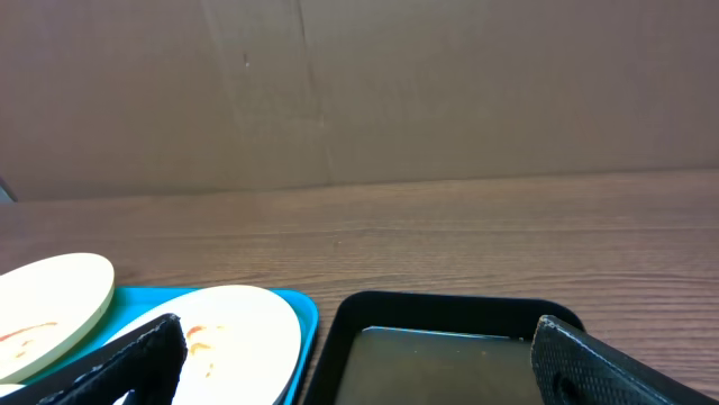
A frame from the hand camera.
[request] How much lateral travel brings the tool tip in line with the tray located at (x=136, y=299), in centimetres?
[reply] 25.2 to the left
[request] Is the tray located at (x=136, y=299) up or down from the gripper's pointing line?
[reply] down
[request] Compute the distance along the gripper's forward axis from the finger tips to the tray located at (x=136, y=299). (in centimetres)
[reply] 25.5
